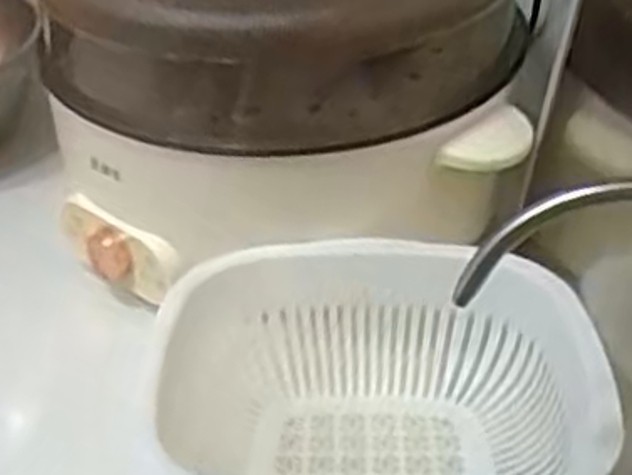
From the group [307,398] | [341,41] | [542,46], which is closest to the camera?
[341,41]

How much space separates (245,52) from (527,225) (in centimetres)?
27.2

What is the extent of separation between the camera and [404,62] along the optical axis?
28.70 inches

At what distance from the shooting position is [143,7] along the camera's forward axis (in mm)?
649

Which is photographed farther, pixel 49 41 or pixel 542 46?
pixel 542 46

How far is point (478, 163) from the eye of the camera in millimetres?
685

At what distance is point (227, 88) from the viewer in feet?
2.21

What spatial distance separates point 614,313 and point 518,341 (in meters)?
0.10

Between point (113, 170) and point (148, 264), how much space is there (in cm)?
6.7

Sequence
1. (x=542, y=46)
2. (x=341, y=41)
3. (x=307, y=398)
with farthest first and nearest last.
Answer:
(x=542, y=46), (x=307, y=398), (x=341, y=41)

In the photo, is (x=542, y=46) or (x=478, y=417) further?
(x=542, y=46)

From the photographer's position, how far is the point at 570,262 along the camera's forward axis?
0.73 metres

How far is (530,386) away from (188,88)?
0.918 feet

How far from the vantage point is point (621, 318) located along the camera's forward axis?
73.2 cm

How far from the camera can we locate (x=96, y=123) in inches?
26.90

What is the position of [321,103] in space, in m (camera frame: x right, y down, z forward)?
(0.003, -0.083, 0.674)

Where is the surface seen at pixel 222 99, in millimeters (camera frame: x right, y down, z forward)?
(-59, -87, 684)

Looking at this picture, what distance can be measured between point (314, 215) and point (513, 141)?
5.32 inches

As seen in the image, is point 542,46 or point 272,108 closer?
point 272,108

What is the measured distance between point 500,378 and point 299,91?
0.707 ft

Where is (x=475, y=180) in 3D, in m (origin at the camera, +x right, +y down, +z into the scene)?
(0.102, -0.037, 0.698)

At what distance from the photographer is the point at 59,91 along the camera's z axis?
2.284ft

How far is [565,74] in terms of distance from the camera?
739mm
